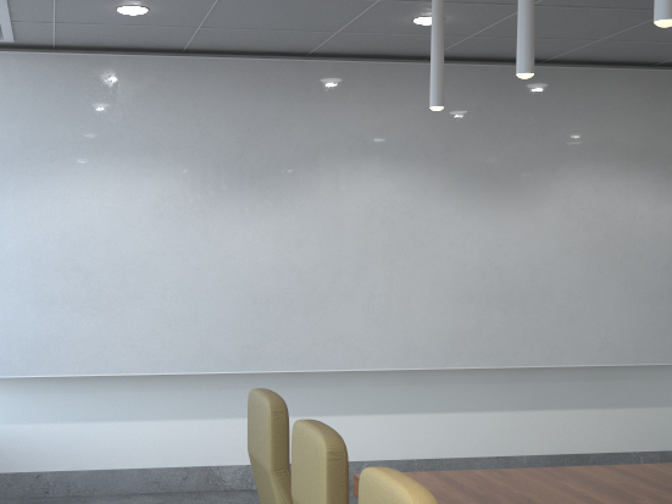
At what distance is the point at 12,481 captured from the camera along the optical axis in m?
8.22

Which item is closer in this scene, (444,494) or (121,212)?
(444,494)

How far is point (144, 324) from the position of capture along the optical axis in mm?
8294

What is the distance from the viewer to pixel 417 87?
8864 mm

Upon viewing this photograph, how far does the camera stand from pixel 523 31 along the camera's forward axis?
174 inches

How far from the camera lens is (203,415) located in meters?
8.62

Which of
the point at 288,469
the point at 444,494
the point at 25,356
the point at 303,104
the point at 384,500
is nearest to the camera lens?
the point at 384,500

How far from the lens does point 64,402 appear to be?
27.3 feet

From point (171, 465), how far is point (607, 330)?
12.5ft

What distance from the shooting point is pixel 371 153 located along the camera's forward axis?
8766mm

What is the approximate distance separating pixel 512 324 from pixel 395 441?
4.48ft

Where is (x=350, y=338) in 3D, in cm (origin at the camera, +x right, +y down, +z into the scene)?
(11, 70, 872)

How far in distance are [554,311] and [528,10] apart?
5.08 meters

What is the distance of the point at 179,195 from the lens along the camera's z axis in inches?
330

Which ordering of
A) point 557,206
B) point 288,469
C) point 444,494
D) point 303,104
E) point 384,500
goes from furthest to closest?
point 557,206 → point 303,104 → point 444,494 → point 288,469 → point 384,500

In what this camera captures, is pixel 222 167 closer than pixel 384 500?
No

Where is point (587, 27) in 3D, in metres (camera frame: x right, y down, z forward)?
(1.75, -1.57, 7.91)

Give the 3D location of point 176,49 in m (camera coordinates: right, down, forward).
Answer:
(-1.24, -1.57, 8.41)

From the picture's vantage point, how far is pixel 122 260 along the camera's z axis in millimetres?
8251

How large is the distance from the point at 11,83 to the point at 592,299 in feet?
16.4

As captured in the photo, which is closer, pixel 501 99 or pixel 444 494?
pixel 444 494

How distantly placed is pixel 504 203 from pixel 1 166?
4.03 m

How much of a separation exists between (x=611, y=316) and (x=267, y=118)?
131 inches
